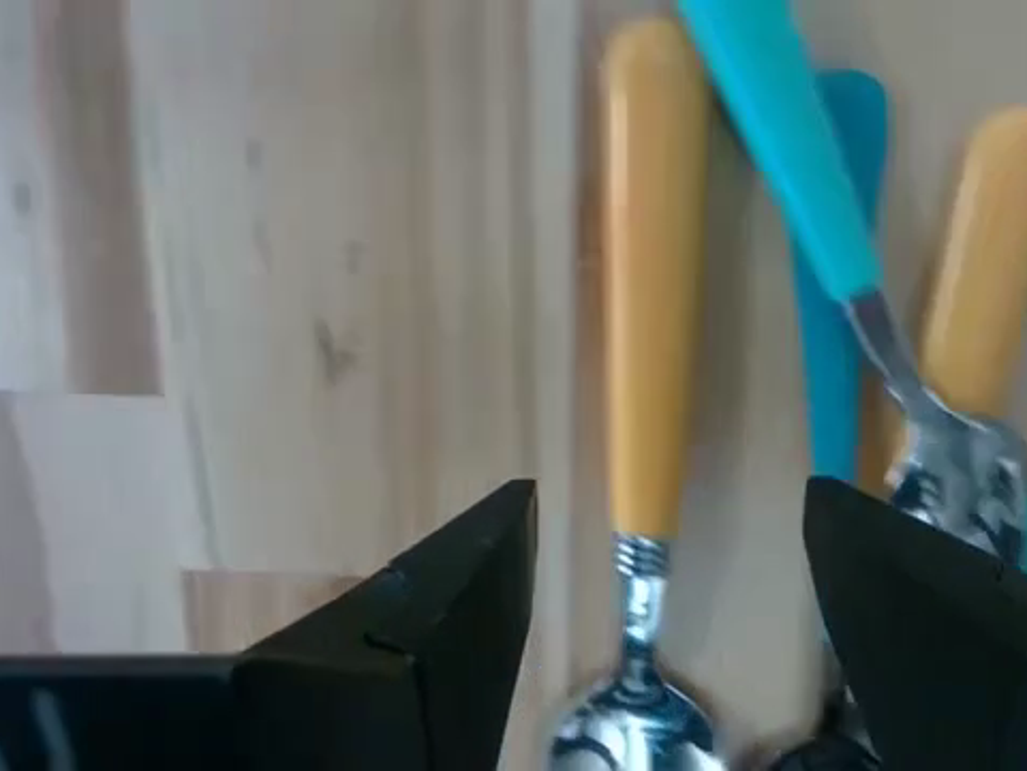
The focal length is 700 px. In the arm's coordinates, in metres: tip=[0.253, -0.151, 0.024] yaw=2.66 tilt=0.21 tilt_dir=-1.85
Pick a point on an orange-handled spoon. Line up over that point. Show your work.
Orange-handled spoon: pixel (651, 365)
Spot straight below the gripper: (670, 457)
Error right in the picture ≈ -0.004 m
Error up in the picture ≈ 0.019 m
Picture right, in the arm's axes = (cos(yaw), sin(yaw)) = (cos(2.66), sin(2.66)) = (-0.886, 0.463)
Picture up, in the arm's axes = (-sin(yaw), cos(yaw)) = (-0.463, -0.886)
Move = error right × picture right + error up × picture up = -0.004 × (-0.886, 0.463) + 0.019 × (-0.463, -0.886) = (-0.005, -0.019) m
New position = tip + move = (0.253, -0.151) + (-0.005, -0.019) = (0.248, -0.170) m
Length of the move = √((-0.005)² + (-0.019)²) = 0.01965 m
Lined up before the move (within 0.02 m)? 0.01965 < 0.02, so yes
